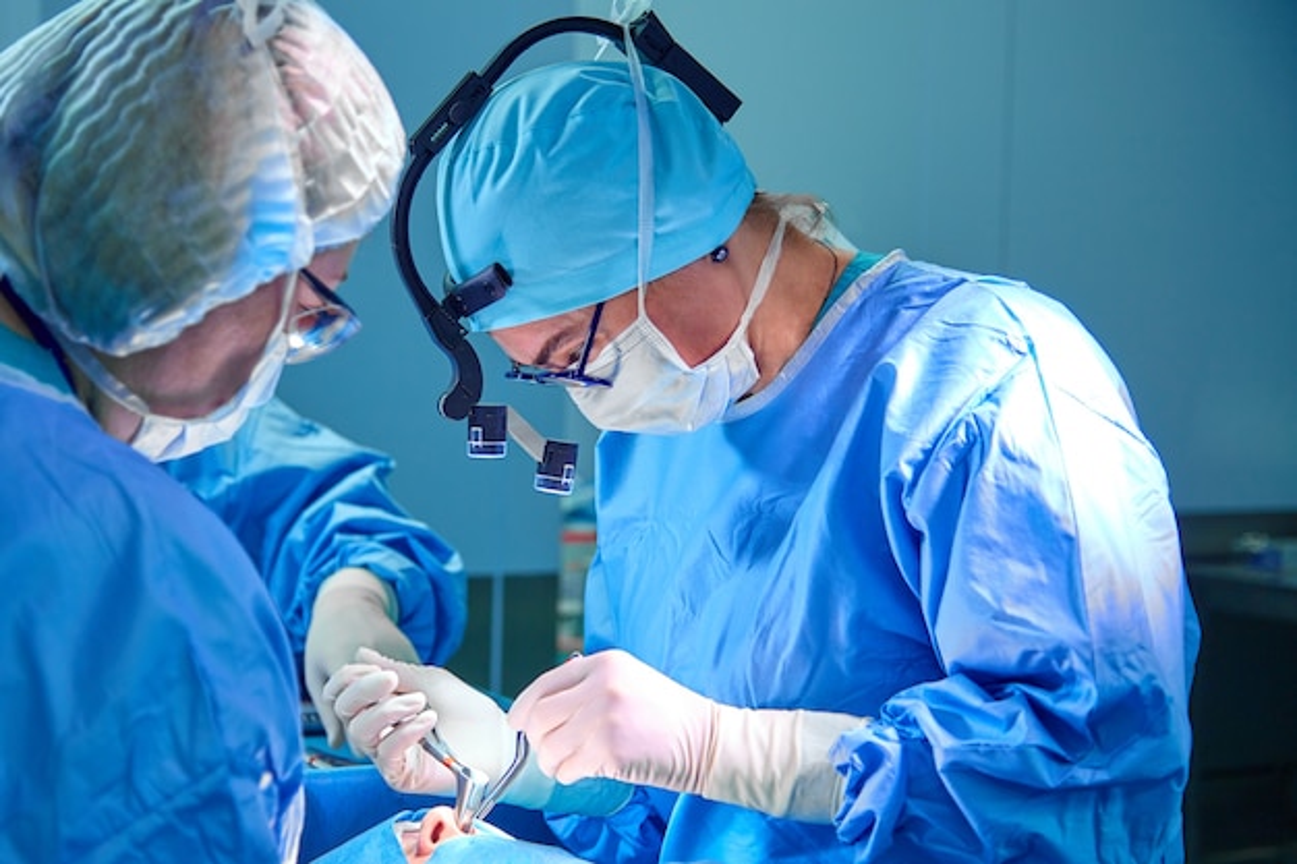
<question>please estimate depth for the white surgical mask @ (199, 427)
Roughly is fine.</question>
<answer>1.18 metres</answer>
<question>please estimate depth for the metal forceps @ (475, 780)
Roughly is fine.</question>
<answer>1.47 metres</answer>
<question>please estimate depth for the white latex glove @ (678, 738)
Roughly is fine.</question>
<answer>1.40 metres</answer>
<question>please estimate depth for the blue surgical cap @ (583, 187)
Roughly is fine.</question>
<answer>1.43 metres</answer>
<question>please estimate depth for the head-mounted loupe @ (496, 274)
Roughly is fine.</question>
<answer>1.43 metres</answer>
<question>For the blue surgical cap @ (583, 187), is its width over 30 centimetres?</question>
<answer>No</answer>
